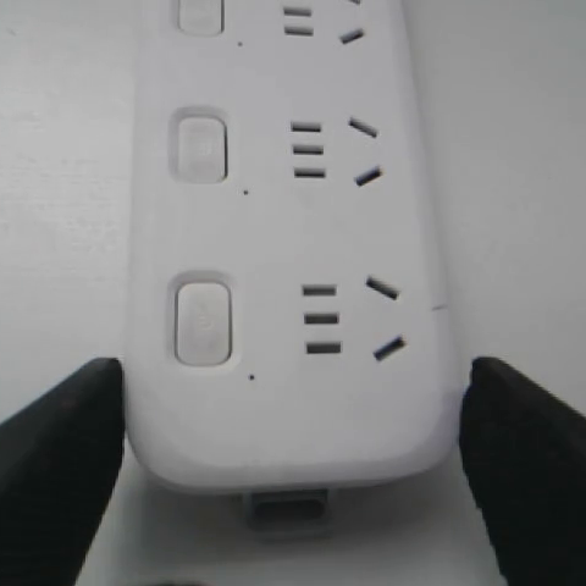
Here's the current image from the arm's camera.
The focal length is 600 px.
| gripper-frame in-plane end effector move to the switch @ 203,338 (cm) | 1.9 to the left, 1.6 up |
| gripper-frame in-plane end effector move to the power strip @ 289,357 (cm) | 0.2 to the left, 1.3 up |
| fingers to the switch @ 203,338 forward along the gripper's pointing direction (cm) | 0.7 |
